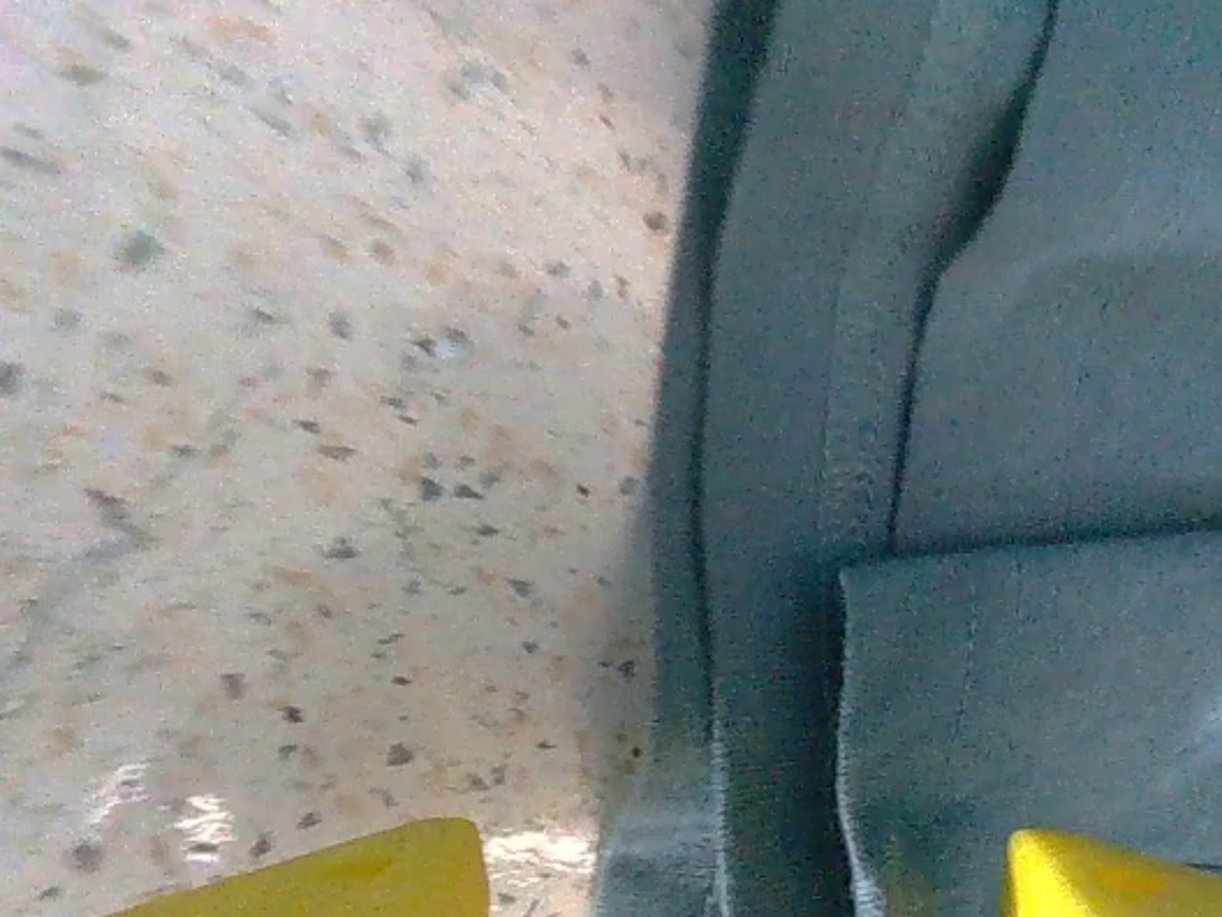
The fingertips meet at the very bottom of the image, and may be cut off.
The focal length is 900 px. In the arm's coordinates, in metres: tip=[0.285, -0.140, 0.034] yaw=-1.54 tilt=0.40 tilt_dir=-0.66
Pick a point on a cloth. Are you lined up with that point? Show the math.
Cloth: pixel (1061, 468)
Going straight down, the gripper lands at: (697, 785)
Gap right in the image ≈ 0.050 m
Gap up in the image ≈ 0.038 m
Image right, in the arm's axes = (cos(yaw), sin(yaw)) = (cos(-1.54), sin(-1.54)) = (0.031, -1.000)
Image up, in the arm's axes = (-sin(yaw), cos(yaw)) = (1.000, 0.031)
Move = gap right * image right + gap up * image up = 0.050 * (0.031, -1.000) + 0.038 * (1.000, 0.031) = (0.040, -0.049) m
New position = tip + move = (0.285, -0.140) + (0.040, -0.049) = (0.325, -0.189) m
Distance to move = sqrt(0.040^2 + (-0.049)^2) = 0.063 m
Lined up (within 0.02 m)? 0.063 >= 0.02, so no
